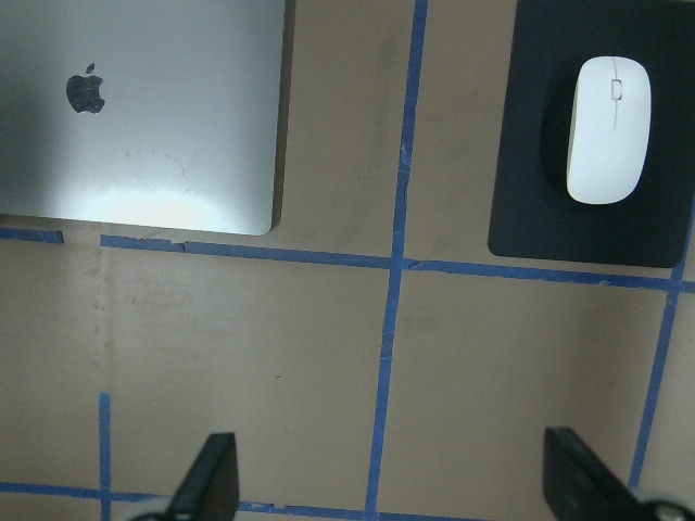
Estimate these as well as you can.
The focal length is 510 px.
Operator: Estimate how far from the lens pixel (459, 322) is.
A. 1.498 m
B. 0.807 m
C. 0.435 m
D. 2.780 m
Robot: C.
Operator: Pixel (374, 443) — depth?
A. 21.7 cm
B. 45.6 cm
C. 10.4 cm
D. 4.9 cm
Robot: B.
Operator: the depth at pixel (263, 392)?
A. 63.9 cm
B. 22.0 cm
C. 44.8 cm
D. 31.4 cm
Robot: C.
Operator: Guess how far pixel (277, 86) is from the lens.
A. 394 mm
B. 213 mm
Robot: A.
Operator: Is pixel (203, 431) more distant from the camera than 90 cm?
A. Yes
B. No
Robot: B.
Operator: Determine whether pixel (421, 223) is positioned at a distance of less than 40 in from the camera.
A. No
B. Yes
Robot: B.
